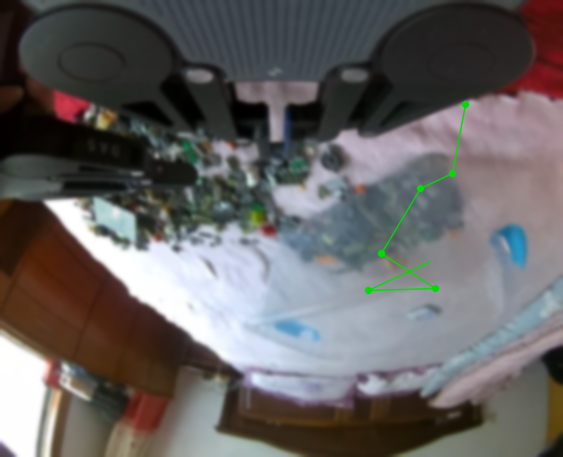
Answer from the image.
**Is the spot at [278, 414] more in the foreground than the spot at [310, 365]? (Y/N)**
N

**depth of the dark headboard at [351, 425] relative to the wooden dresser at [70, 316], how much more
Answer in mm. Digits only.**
367

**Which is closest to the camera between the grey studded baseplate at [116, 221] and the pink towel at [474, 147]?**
pink towel

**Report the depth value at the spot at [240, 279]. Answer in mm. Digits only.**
496

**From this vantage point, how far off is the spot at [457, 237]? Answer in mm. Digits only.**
324

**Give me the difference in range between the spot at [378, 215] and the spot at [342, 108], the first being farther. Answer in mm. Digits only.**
171

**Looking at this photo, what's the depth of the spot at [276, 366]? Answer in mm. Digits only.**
1266

